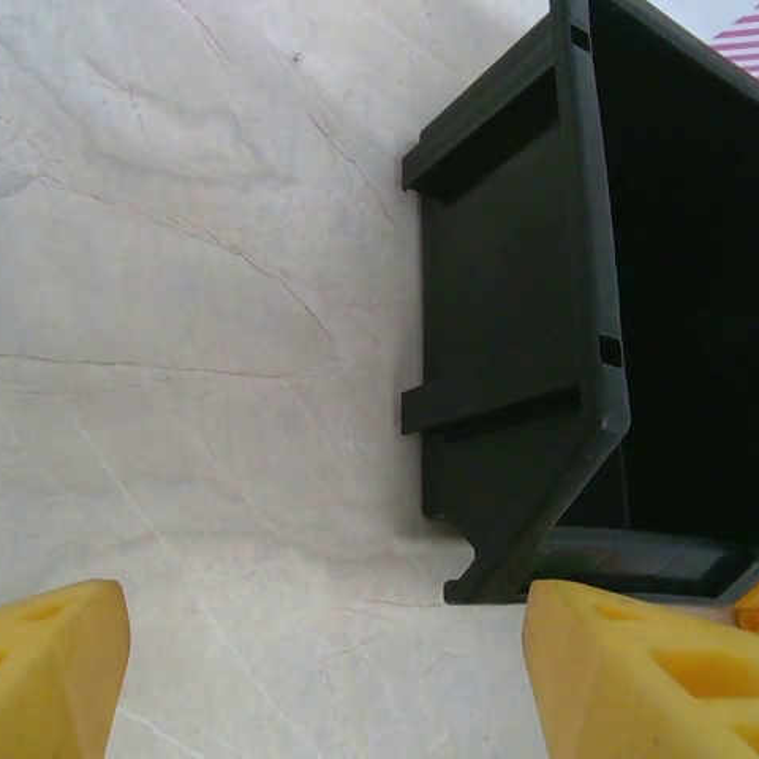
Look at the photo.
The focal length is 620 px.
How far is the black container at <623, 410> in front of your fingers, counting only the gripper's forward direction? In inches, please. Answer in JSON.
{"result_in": 2.0}

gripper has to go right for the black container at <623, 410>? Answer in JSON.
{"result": true}

